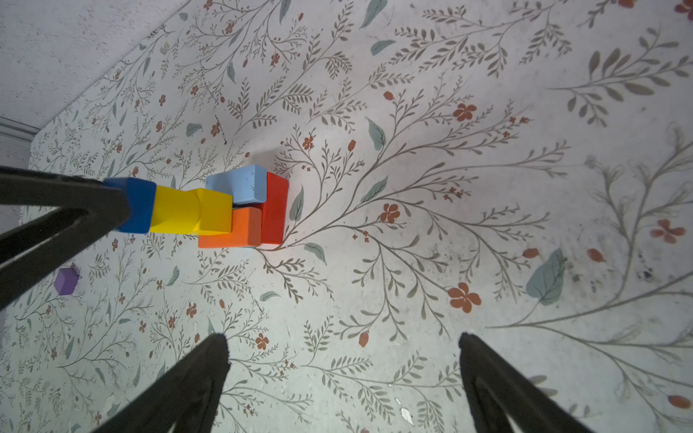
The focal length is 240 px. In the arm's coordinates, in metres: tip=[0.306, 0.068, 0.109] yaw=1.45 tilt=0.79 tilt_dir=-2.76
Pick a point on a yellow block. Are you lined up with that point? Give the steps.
Yellow block: at (191, 209)
Where the gripper would land if lowered straight down: (398, 308)
Gap right in the picture ≈ -0.125 m
Gap up in the picture ≈ 0.066 m
Picture right, in the arm's axes = (cos(yaw), sin(yaw)) = (cos(1.45), sin(1.45)) = (0.121, 0.993)
Picture up, in the arm's axes = (-sin(yaw), cos(yaw)) = (-0.993, 0.121)
Move = gap right × picture right + gap up × picture up = -0.125 × (0.121, 0.993) + 0.066 × (-0.993, 0.121) = (-0.081, -0.116) m
Target = tip + move = (0.306, 0.068) + (-0.081, -0.116) = (0.225, -0.048) m
Distance to move = √((-0.081)² + (-0.116)²) = 0.141 m
Lined up (within 0.02 m)? 0.141 ≥ 0.02, so no
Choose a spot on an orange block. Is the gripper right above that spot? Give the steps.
Orange block: at (247, 228)
Where the gripper would land if lowered straight down: (398, 308)
Gap right in the picture ≈ -0.108 m
Gap up in the picture ≈ 0.057 m
Picture right, in the arm's axes = (cos(yaw), sin(yaw)) = (cos(1.45), sin(1.45)) = (0.121, 0.993)
Picture up, in the arm's axes = (-sin(yaw), cos(yaw)) = (-0.993, 0.121)
Move = gap right × picture right + gap up × picture up = -0.108 × (0.121, 0.993) + 0.057 × (-0.993, 0.121) = (-0.070, -0.100) m
Target = tip + move = (0.306, 0.068) + (-0.070, -0.100) = (0.236, -0.032) m
Distance to move = √((-0.070)² + (-0.100)²) = 0.122 m
Lined up (within 0.02 m)? 0.122 ≥ 0.02, so no
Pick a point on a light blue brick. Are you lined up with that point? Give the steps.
Light blue brick: at (240, 183)
Where the gripper would land if lowered straight down: (398, 308)
Gap right in the picture ≈ -0.119 m
Gap up in the picture ≈ 0.093 m
Picture right, in the arm's axes = (cos(yaw), sin(yaw)) = (cos(1.45), sin(1.45)) = (0.121, 0.993)
Picture up, in the arm's axes = (-sin(yaw), cos(yaw)) = (-0.993, 0.121)
Move = gap right × picture right + gap up × picture up = -0.119 × (0.121, 0.993) + 0.093 × (-0.993, 0.121) = (-0.107, -0.107) m
Target = tip + move = (0.306, 0.068) + (-0.107, -0.107) = (0.199, -0.039) m
Distance to move = √((-0.107)² + (-0.107)²) = 0.151 m
Lined up (within 0.02 m)? 0.151 ≥ 0.02, so no
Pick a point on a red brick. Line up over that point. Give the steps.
Red brick: at (276, 208)
Where the gripper would land if lowered straight down: (398, 308)
Gap right in the picture ≈ -0.106 m
Gap up in the picture ≈ 0.079 m
Picture right, in the arm's axes = (cos(yaw), sin(yaw)) = (cos(1.45), sin(1.45)) = (0.121, 0.993)
Picture up, in the arm's axes = (-sin(yaw), cos(yaw)) = (-0.993, 0.121)
Move = gap right × picture right + gap up × picture up = -0.106 × (0.121, 0.993) + 0.079 × (-0.993, 0.121) = (-0.091, -0.096) m
Target = tip + move = (0.306, 0.068) + (-0.091, -0.096) = (0.215, -0.028) m
Distance to move = √((-0.091)² + (-0.096)²) = 0.132 m
Already lined up (within 0.02 m)? 0.132 ≥ 0.02, so no
